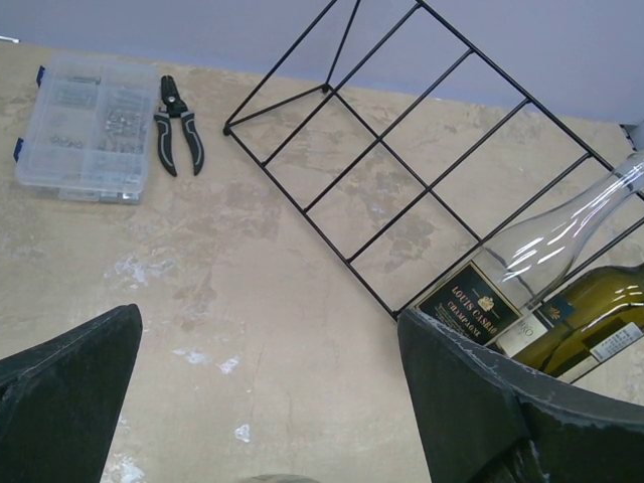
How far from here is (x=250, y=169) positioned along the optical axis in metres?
0.590

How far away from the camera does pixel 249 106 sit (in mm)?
644

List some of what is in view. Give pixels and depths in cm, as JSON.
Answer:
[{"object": "table", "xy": [422, 151], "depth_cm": 70.5}]

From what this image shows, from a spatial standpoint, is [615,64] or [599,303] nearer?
[599,303]

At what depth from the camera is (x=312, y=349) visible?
19.59 inches

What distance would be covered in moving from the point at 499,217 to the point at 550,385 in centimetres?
64.4

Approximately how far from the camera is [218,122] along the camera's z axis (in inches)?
24.10

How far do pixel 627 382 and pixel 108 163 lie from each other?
0.725 metres

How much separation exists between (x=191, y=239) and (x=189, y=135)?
15.5 cm

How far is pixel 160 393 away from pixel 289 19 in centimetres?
52.6

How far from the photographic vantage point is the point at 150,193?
0.527m

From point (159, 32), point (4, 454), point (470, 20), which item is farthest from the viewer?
point (470, 20)

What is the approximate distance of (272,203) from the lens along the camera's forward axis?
57.4cm

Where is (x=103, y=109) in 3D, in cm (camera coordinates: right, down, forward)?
(-27.4, -16.6, 52.3)

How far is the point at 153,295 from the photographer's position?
471mm

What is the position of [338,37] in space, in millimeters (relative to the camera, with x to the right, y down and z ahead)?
(24, -307, 658)

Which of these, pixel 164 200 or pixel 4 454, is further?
pixel 164 200

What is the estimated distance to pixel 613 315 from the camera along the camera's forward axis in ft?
1.407
